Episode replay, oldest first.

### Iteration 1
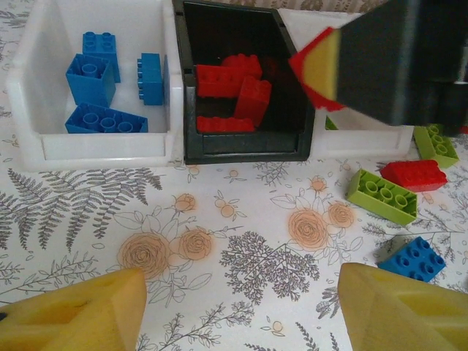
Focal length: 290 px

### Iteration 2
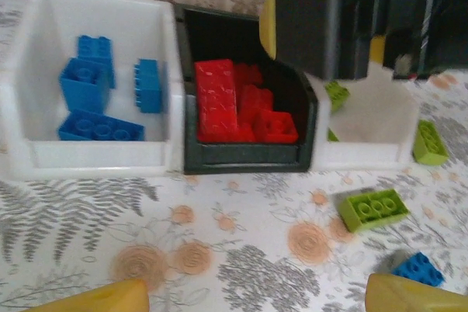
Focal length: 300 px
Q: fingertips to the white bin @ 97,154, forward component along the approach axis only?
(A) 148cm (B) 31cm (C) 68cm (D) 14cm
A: D

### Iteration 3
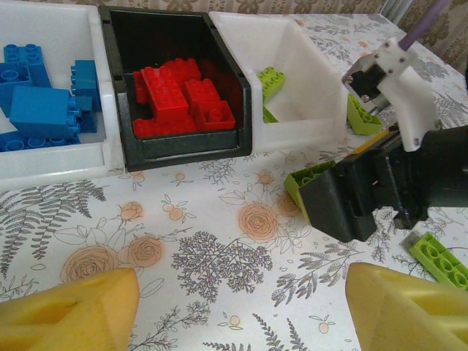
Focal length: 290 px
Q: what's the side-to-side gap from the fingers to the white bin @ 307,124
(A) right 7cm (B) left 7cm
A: A
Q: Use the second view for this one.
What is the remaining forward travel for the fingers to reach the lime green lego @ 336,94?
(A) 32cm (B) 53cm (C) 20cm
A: A
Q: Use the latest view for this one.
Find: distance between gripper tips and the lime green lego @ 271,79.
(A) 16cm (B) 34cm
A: B
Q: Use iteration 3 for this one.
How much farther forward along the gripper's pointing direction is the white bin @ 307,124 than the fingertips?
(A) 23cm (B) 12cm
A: A
